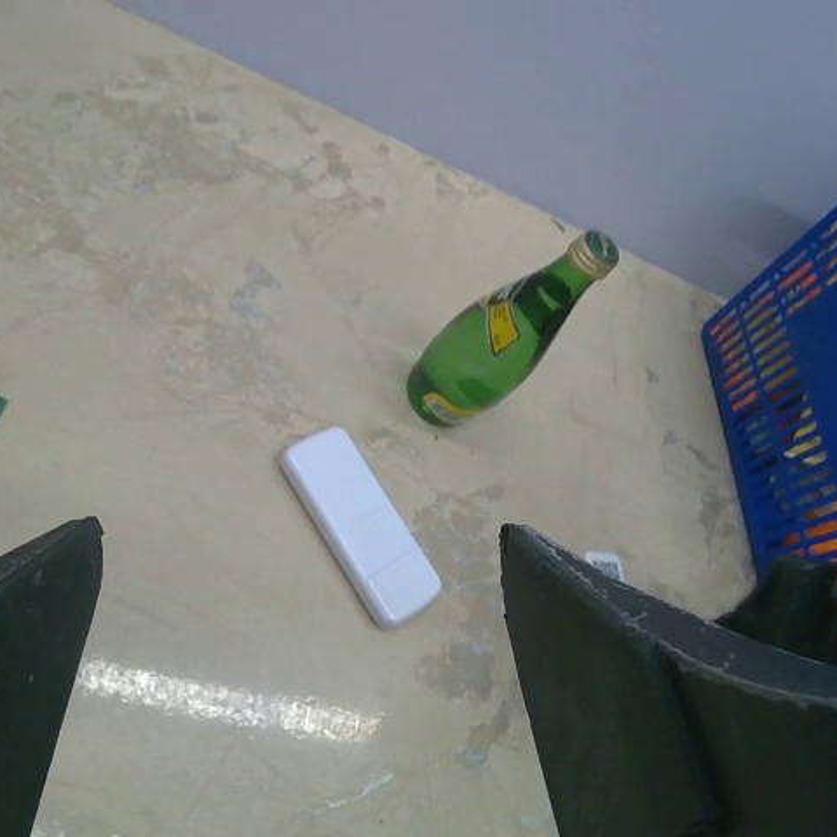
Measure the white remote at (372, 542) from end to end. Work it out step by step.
True size ≈ 13.3 cm
Edges: (308, 438), (415, 613)
Apparent size = √((415 − 308)² + (613 − 438)²) = 205 px
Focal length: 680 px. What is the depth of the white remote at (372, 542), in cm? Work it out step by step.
Distance = focal length × true size ÷ apparent size = 680 × 13.3 ÷ 205 = 44.1 cm
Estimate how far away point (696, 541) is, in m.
0.602
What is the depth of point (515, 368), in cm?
46.0
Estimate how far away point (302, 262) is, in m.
0.554
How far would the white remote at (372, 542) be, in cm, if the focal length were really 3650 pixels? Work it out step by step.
Distance = focal length × true size ÷ apparent size = 3650 × 13.3 ÷ 205 = 236.8 cm
